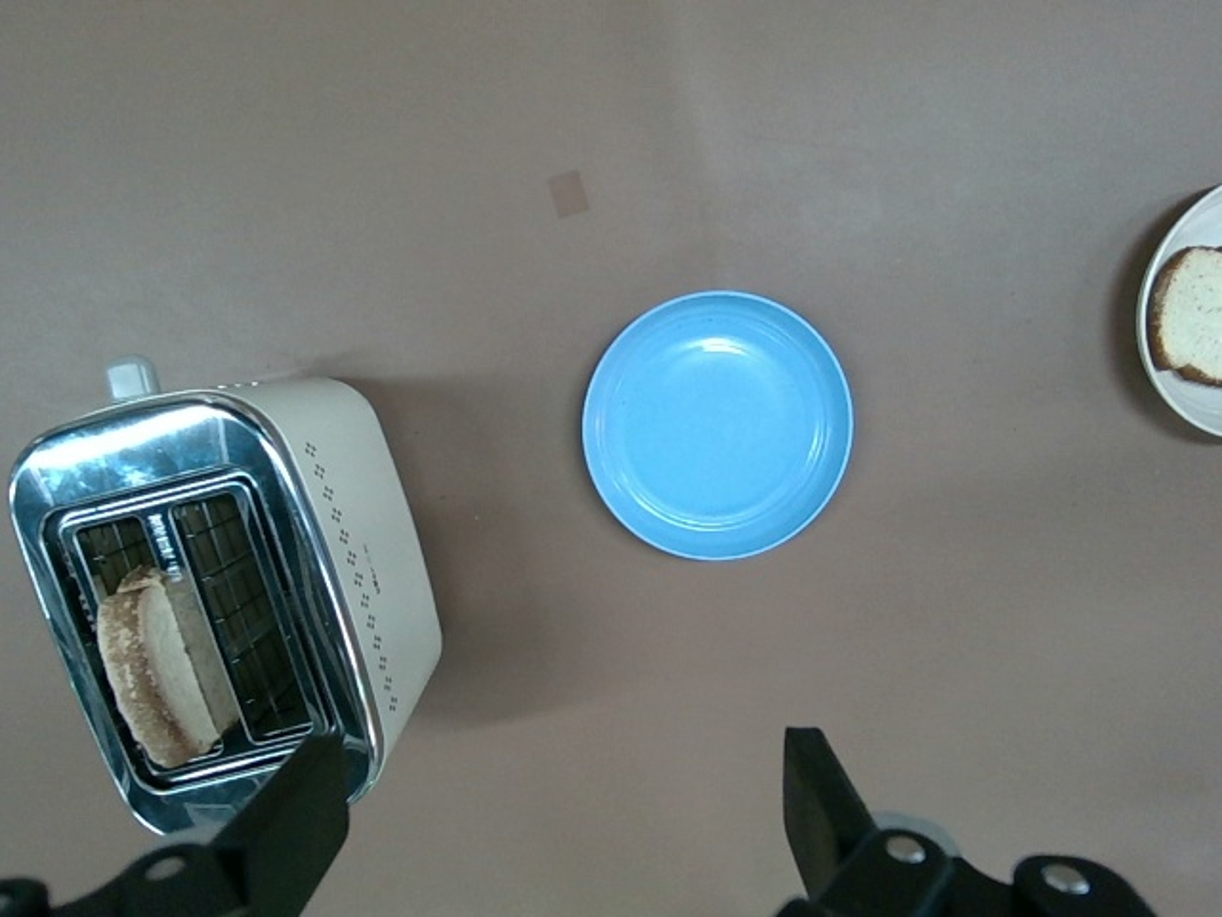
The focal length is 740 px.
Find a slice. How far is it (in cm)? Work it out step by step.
Location: (1186, 300)
Edges: (1185, 249), (1185, 377)
Apparent size = 377 - 249 = 128 px
Real size ≈ 9.4 cm
Depth = focal length * real size / apparent size = 740 * 9.4 / 128 = 54.3 cm
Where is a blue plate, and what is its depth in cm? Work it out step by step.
Location: (718, 405)
Edges: (583, 425), (852, 425)
Apparent size = 852 - 583 = 269 px
Real size ≈ 20.0 cm
Depth = focal length * real size / apparent size = 740 * 20.0 / 269 = 55.0 cm
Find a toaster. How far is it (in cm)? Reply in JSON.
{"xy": [256, 488], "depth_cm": 38.4}
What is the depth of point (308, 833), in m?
0.13
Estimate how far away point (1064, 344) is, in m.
0.56
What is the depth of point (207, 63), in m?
0.52
